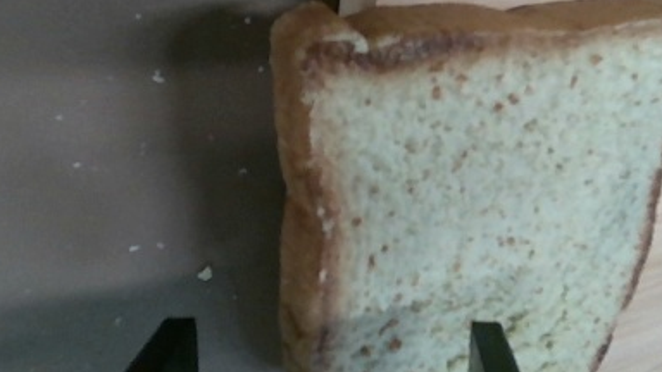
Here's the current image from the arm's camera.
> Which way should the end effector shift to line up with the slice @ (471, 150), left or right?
The answer is right.
